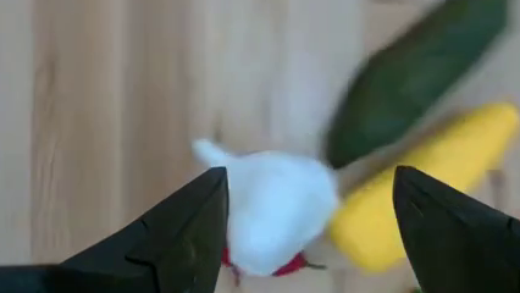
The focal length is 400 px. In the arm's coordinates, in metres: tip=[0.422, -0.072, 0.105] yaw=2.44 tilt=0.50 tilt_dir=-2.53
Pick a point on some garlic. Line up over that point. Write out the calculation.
Garlic: at (276, 206)
Where the gripper would land: (281, 180)
Error right in the image ≈ -0.002 m
Error up in the image ≈ -0.011 m
Image right, in the arm's axes = (cos(yaw), sin(yaw)) = (cos(2.44), sin(2.44)) = (-0.764, 0.645)
Image up, in the arm's axes = (-sin(yaw), cos(yaw)) = (-0.645, -0.764)
Move = error right · image right + error up · image up = -0.002 · (-0.764, 0.645) + (-0.011) · (-0.645, -0.764) = (0.009, 0.007) m
New position = tip + move = (0.422, -0.072) + (0.009, 0.007) = (0.431, -0.065) m
Distance to move = √(0.009² + 0.007²) = 0.011 m
Already lined up (within 0.02 m)? 0.011 < 0.02, so yes
